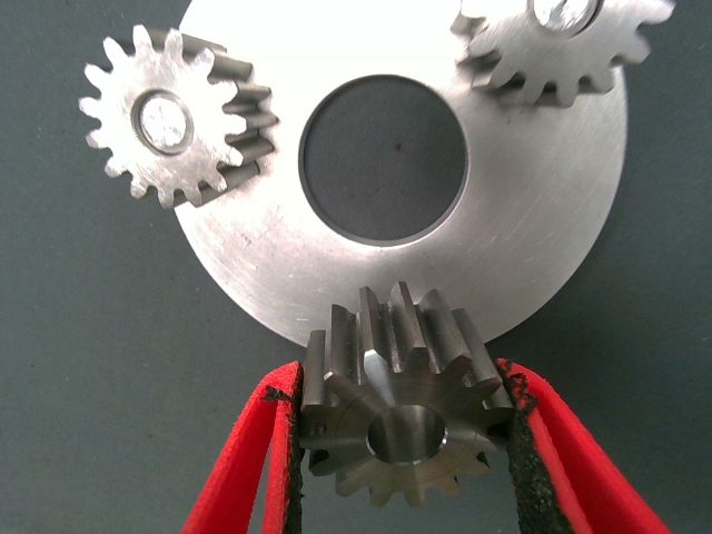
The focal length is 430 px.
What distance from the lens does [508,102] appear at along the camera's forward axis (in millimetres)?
122

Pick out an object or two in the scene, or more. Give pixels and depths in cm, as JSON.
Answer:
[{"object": "round steel plate", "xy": [533, 267], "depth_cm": 14.2}, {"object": "smaller gear", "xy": [399, 427], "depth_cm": 8.5}]

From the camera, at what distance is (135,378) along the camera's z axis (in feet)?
0.589

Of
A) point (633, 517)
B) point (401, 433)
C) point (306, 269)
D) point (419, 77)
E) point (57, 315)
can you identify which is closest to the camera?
point (633, 517)

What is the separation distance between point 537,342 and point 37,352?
20.4 centimetres

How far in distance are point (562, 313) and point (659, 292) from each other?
0.110 feet

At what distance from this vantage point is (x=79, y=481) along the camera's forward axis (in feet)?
0.668

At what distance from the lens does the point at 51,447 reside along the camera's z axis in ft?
0.648

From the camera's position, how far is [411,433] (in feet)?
0.279

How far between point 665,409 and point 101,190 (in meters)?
0.228

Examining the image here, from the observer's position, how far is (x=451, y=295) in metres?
0.147

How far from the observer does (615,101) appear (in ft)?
0.403

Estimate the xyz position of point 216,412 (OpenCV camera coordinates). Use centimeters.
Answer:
(-6.3, 6.5, 18.2)

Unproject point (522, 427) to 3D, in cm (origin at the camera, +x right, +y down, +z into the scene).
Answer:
(2.9, 3.0, 7.6)

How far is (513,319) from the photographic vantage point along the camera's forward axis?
0.149 metres

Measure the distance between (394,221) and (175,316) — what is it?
3.69 inches

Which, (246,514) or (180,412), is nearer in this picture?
(246,514)

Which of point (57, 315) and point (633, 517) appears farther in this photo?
point (57, 315)
